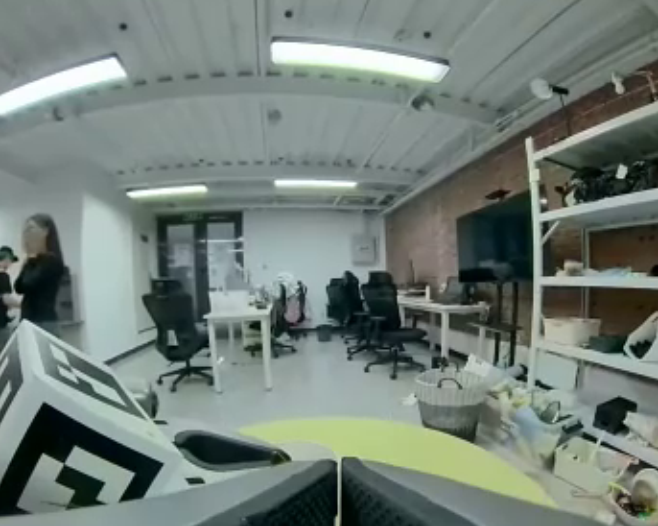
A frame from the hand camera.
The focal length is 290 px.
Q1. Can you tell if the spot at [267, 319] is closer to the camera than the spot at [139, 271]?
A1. yes

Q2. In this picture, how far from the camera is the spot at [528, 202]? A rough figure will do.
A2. 2.4 meters

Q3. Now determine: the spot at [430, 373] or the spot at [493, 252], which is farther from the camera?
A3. the spot at [493, 252]

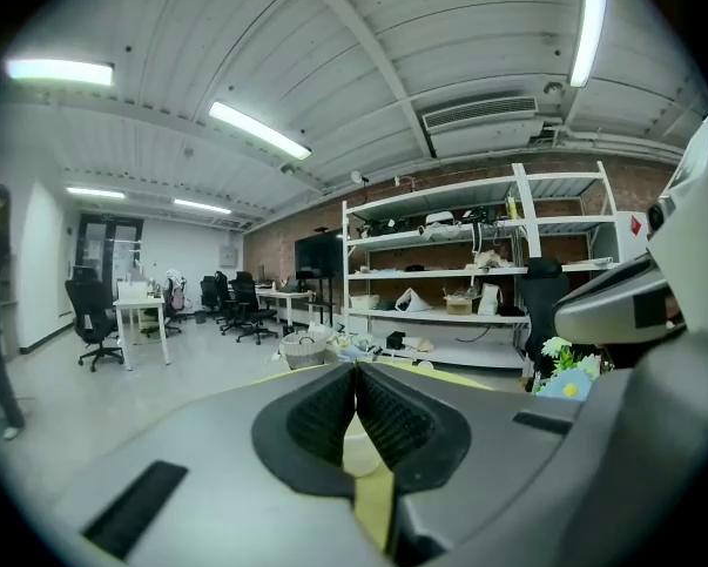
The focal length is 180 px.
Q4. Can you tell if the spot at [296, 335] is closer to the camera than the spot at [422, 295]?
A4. yes

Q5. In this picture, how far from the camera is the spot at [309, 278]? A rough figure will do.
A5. 3.3 meters

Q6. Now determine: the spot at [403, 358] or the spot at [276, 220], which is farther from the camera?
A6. the spot at [276, 220]

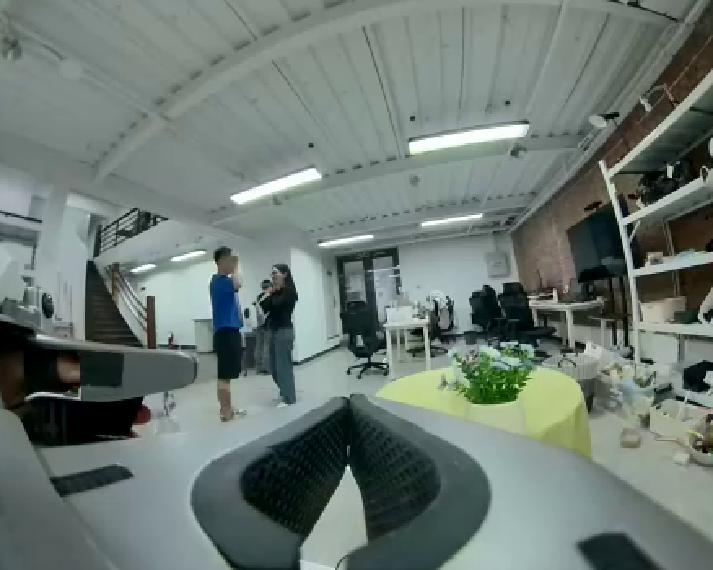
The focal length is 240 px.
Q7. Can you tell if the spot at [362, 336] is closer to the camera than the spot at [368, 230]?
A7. yes

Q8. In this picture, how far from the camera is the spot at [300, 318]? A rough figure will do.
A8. 5.3 meters

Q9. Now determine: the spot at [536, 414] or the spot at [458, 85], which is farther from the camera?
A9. the spot at [458, 85]

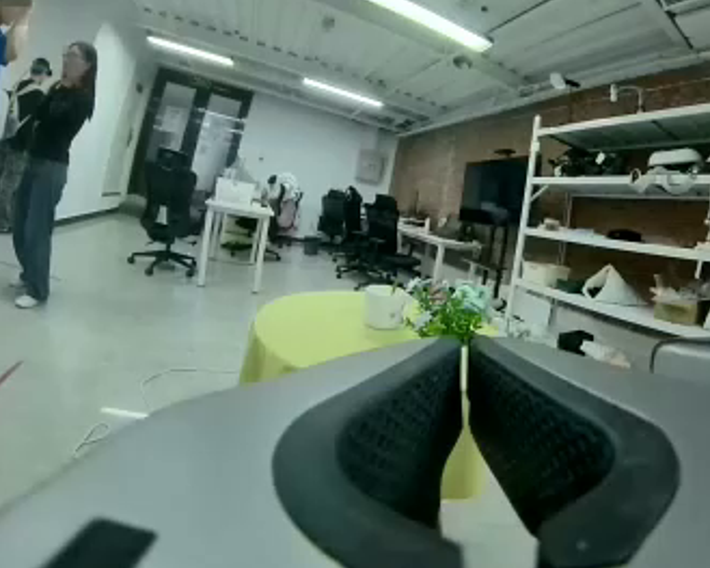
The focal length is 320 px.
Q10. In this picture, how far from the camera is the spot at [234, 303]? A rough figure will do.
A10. 3.3 meters

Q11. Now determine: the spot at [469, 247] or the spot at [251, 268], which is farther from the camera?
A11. the spot at [251, 268]

